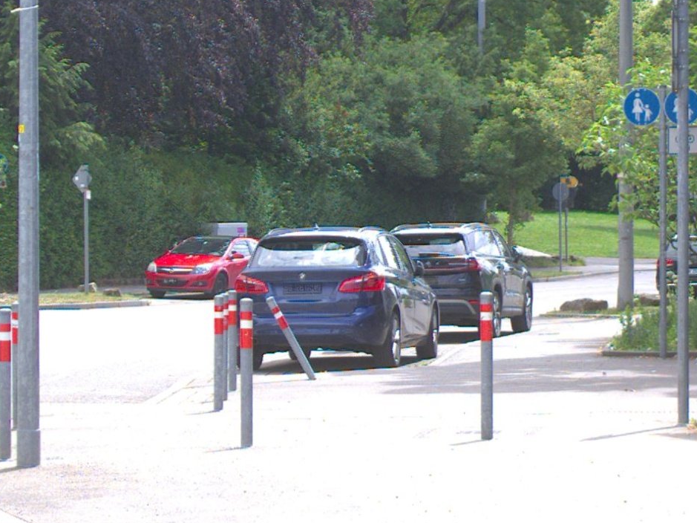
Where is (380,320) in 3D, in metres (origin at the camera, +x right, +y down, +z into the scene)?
(0.34, 0.63, 27.26)

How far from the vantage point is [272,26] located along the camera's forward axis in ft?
203

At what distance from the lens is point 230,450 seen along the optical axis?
634 inches

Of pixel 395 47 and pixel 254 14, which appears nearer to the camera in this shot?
pixel 254 14

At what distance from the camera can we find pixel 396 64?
78.3 metres

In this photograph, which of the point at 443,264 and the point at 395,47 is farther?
the point at 395,47

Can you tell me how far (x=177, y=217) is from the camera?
207 feet

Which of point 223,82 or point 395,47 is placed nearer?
point 223,82

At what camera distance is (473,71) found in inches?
3042

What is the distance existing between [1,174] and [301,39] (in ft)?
48.8

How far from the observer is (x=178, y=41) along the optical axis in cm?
6131

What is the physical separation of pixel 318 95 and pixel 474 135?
6859 millimetres

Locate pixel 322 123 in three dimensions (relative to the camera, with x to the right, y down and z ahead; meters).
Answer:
(-0.73, -3.86, 71.88)

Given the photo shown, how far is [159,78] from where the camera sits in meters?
60.6

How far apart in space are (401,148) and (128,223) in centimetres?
1610

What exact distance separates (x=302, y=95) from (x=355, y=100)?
5.37m

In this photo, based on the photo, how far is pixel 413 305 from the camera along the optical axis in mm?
27719

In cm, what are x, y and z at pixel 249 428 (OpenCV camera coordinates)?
(-73, 122, 1865)

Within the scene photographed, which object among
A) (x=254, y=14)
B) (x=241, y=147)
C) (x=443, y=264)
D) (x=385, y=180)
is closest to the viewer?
(x=443, y=264)

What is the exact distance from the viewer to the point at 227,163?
67.0 meters

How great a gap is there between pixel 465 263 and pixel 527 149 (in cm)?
4022

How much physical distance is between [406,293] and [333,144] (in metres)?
44.2

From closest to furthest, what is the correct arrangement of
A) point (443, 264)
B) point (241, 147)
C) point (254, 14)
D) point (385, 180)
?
point (443, 264) < point (254, 14) < point (241, 147) < point (385, 180)
